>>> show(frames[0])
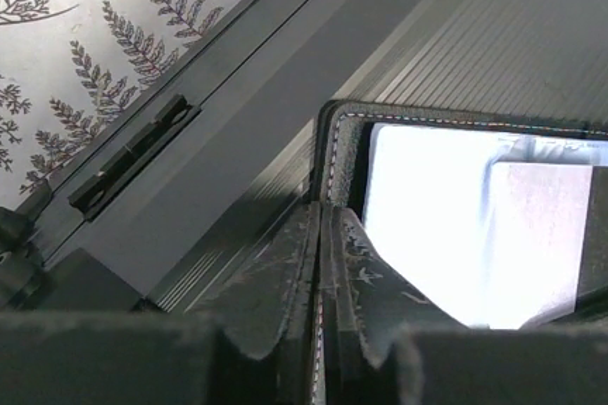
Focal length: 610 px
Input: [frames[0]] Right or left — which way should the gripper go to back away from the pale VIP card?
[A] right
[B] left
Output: B
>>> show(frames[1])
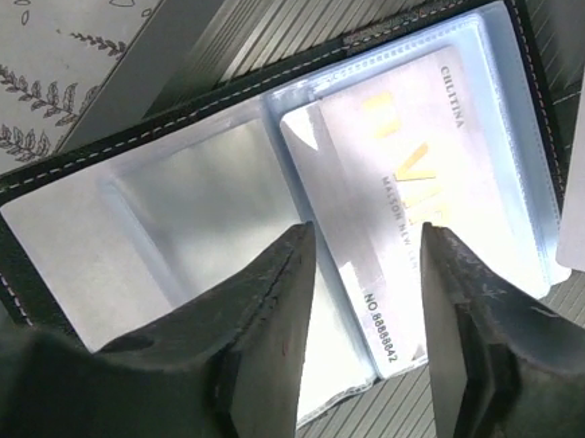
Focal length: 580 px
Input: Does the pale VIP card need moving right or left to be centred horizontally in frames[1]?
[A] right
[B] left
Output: B
